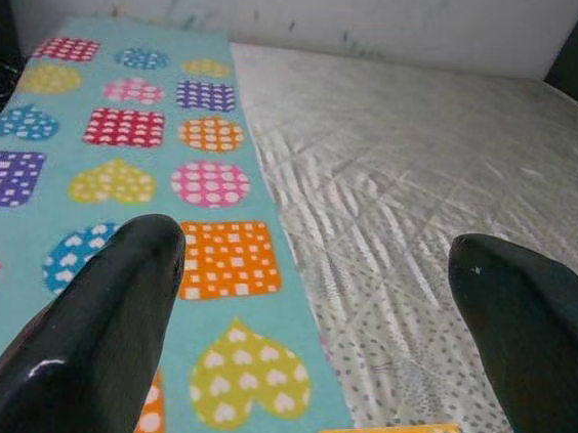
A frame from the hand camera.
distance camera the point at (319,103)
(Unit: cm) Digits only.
99.4
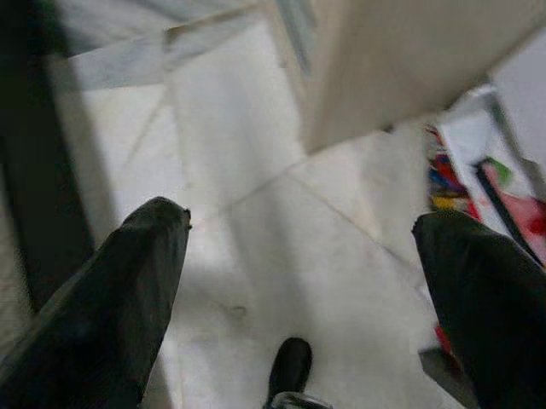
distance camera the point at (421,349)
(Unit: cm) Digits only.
65.0
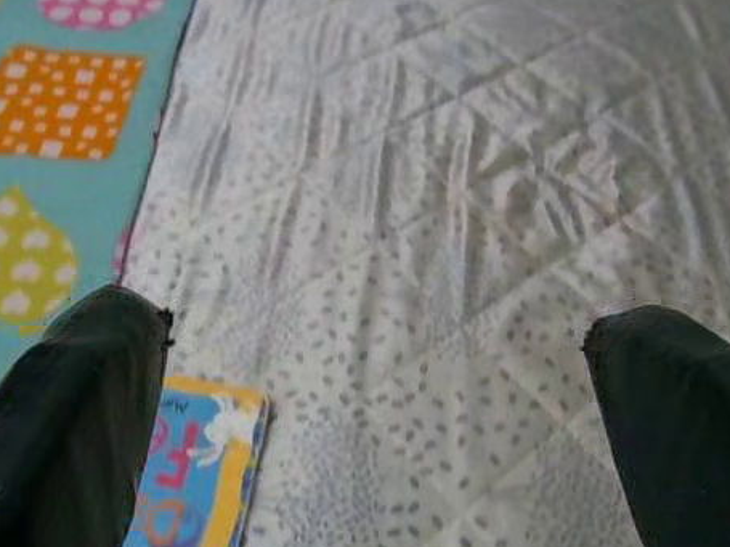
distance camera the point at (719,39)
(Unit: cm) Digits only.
73.6
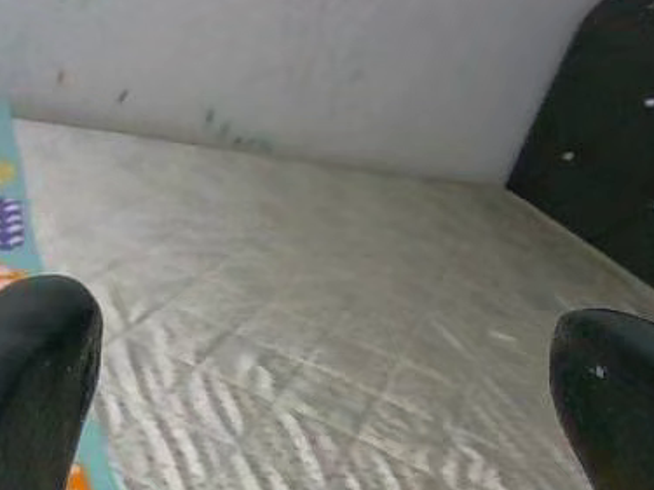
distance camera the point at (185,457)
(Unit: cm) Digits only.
61.6
